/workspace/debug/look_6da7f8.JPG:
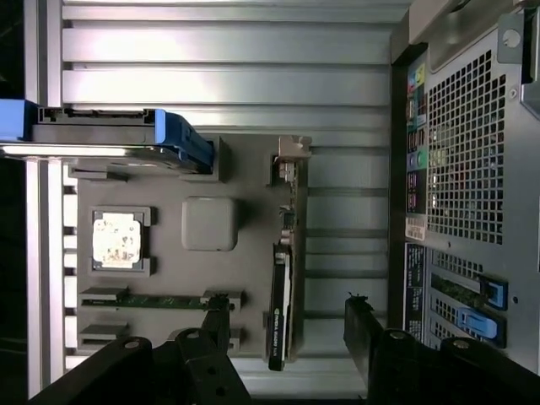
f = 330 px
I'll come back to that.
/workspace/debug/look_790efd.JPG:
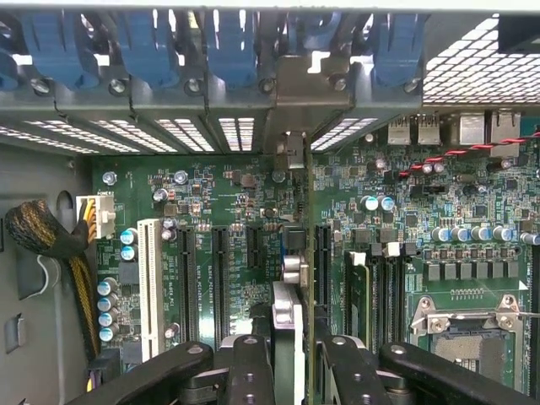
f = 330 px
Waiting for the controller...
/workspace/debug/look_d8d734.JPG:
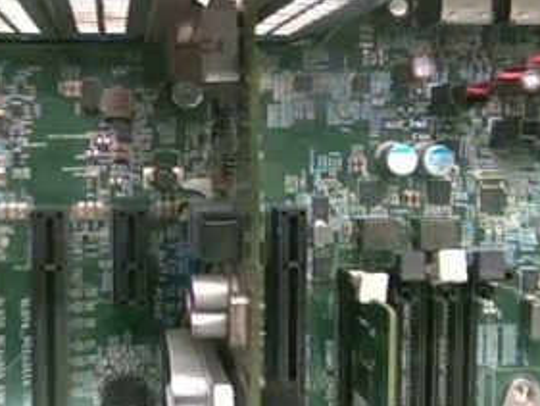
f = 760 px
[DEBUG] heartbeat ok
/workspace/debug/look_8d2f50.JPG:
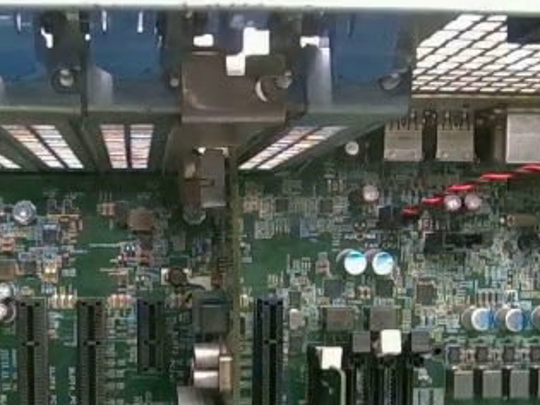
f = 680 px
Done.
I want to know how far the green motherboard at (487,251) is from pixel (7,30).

7.7 inches

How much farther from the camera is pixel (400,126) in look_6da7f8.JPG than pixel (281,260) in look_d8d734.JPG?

3.9 inches

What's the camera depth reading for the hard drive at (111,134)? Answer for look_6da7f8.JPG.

6.5 inches

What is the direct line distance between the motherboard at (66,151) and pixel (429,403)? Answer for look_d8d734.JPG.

4.7 inches

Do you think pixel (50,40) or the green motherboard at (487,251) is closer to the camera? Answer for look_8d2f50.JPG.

pixel (50,40)

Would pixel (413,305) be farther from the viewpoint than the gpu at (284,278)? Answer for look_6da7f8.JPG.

yes

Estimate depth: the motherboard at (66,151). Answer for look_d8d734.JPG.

7.5 inches

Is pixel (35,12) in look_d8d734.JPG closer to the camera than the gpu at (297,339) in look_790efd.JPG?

no

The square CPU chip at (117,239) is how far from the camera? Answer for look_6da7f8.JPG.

11.8 inches

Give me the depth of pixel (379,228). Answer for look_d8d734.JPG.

8.1 inches

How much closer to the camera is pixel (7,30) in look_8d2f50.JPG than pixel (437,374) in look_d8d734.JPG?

4.2 inches

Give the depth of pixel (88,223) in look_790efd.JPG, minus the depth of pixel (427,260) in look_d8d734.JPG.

-1.5 inches

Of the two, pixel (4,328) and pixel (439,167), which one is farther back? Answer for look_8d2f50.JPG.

pixel (439,167)

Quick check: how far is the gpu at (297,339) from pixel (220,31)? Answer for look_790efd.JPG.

3.9 inches

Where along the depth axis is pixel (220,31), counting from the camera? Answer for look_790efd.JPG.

3.0 inches

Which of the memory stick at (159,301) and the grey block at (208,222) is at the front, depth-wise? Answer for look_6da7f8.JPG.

the grey block

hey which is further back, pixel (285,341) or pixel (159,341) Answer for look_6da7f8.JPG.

pixel (159,341)

